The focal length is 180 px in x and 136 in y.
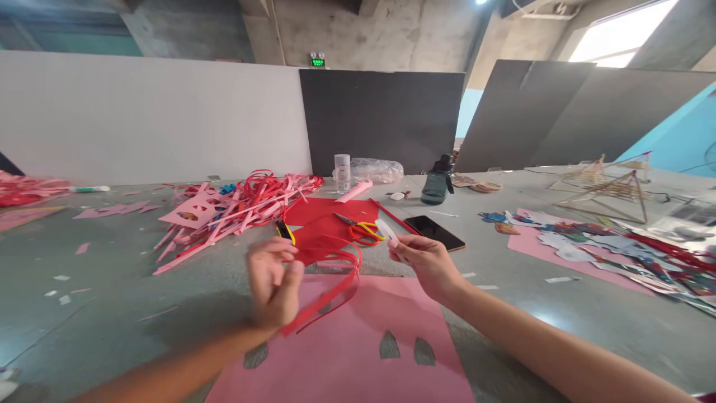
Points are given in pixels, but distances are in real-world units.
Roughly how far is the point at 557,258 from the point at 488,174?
2.510 feet

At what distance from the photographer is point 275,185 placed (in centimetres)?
61.5

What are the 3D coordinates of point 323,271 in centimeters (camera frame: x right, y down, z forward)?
(-6.8, 19.1, 36.6)

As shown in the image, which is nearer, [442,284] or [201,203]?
[442,284]

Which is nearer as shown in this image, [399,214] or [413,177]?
[399,214]

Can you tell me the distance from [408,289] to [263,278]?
253mm

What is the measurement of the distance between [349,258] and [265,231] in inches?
11.39

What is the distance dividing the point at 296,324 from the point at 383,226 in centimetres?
21.4

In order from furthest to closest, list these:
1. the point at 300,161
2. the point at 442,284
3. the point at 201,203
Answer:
the point at 300,161 → the point at 201,203 → the point at 442,284

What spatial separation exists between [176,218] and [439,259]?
2.275ft

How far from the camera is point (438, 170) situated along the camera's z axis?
57.7cm

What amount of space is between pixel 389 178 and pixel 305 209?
43.8 cm

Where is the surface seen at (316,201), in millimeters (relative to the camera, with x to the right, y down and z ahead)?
(-143, -3, 640)

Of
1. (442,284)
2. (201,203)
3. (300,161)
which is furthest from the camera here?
(300,161)

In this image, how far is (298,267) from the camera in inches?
8.71

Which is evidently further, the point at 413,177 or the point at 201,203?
the point at 413,177

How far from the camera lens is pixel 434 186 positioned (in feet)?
1.941

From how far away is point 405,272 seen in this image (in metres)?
0.362

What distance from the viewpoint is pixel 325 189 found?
787 millimetres

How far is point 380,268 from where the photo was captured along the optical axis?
0.370m

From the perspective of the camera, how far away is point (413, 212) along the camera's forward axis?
589mm

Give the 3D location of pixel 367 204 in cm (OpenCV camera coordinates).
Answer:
(4.2, 1.1, 63.5)

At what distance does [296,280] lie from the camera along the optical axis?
216mm
